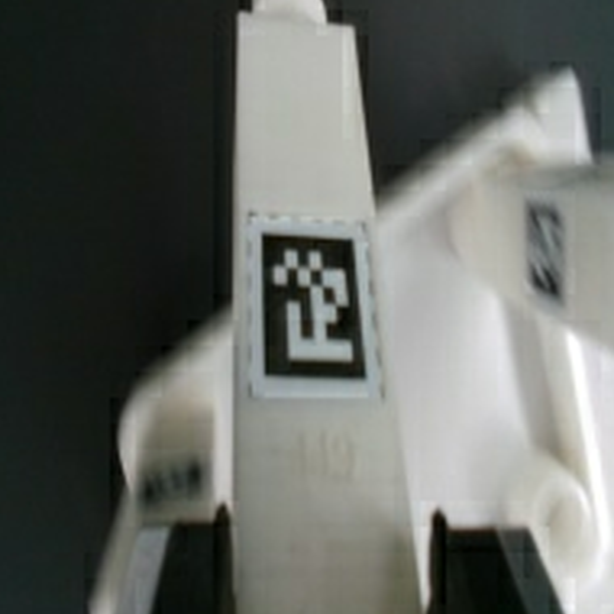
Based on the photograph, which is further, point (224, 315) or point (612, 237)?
point (224, 315)

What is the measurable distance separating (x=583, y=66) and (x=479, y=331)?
9.9cm

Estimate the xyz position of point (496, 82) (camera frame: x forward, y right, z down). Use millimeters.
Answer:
(276, 102, -68)

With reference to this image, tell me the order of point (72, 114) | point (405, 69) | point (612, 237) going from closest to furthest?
1. point (612, 237)
2. point (72, 114)
3. point (405, 69)

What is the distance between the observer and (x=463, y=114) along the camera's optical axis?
27.5cm

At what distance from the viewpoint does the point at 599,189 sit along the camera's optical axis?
184 millimetres

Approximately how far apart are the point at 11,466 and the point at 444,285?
0.23m

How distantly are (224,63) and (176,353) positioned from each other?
0.287ft

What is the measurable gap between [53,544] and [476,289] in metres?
0.24

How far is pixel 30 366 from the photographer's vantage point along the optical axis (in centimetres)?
25.1

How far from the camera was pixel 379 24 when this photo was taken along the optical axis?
0.26 metres

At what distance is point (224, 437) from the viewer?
267mm

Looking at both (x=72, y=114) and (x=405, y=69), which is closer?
(x=72, y=114)

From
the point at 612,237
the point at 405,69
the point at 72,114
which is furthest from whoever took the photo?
the point at 405,69

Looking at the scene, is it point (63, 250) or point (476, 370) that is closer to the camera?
point (63, 250)

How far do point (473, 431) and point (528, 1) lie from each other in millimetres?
135

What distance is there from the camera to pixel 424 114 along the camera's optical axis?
0.27 meters

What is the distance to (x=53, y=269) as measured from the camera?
0.814 ft

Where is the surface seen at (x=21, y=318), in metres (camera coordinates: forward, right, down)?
(0.248, -0.140, 0.003)

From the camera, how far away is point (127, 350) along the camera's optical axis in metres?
0.26

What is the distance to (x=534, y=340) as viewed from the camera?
29.2 centimetres

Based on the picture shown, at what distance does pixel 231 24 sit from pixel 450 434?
6.83 inches

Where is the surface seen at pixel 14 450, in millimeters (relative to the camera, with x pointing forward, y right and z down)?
(254, -146, 40)
